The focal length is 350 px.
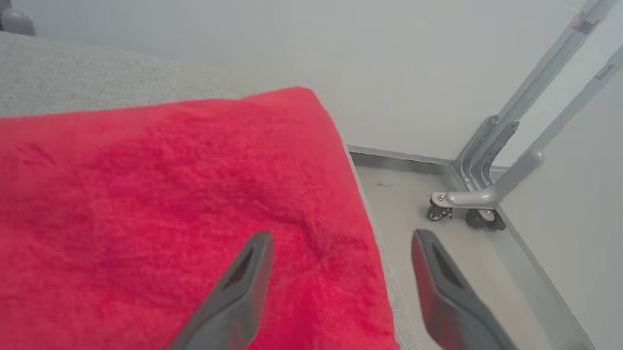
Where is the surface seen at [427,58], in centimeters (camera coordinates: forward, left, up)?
(67.8, -22.5, 22.5)

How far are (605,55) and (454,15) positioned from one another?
320 mm

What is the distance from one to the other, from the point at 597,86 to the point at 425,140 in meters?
0.339

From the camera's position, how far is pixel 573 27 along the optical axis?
0.671 m

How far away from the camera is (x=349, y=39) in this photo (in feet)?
2.075

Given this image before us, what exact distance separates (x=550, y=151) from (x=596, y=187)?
113 mm

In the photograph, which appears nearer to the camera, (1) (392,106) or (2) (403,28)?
(2) (403,28)

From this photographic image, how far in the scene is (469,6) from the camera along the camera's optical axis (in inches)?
24.59

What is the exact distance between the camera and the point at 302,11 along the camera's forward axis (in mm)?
592

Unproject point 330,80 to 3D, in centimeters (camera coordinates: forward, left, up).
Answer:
(67.7, -3.7, 17.9)

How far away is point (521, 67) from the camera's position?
72.1 cm

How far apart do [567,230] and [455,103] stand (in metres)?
0.347

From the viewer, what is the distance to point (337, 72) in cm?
67.0

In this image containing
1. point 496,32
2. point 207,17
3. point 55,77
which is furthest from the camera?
point 496,32

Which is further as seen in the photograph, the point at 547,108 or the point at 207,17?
the point at 547,108

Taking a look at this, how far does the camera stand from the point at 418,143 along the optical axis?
81.6 centimetres

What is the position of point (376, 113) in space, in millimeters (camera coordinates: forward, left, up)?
(744, -139, 131)

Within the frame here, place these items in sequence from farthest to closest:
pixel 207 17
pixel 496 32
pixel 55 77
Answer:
1. pixel 496 32
2. pixel 207 17
3. pixel 55 77

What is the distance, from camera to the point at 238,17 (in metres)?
0.585

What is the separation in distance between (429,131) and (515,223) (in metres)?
0.277

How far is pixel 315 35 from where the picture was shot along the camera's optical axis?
0.621 metres

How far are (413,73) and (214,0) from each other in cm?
37.6

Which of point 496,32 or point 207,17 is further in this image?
point 496,32
